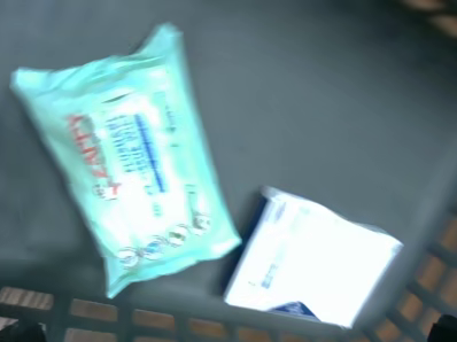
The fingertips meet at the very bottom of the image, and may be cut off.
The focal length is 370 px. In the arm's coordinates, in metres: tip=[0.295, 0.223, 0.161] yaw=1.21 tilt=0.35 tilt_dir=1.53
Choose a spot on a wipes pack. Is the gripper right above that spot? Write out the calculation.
Wipes pack: pixel (109, 107)
Going straight down, the gripper lands at: (166, 199)
Error right in the image ~ -0.024 m
Error up in the image ~ 0.047 m
Image right, in the arm's axes = (cos(yaw), sin(yaw)) = (cos(1.21), sin(1.21)) = (0.353, 0.936)
Image up, in the arm's axes = (-sin(yaw), cos(yaw)) = (-0.936, 0.353)
Move = error right * image right + error up * image up = -0.024 * (0.353, 0.936) + 0.047 * (-0.936, 0.353) = (-0.052, -0.006) m
New position = tip + move = (0.295, 0.223) + (-0.052, -0.006) = (0.243, 0.217) m
Distance to move = sqrt((-0.052)**2 + (-0.006)**2) = 0.052 m
Lined up (within 0.02 m)? 0.052 >= 0.02, so no
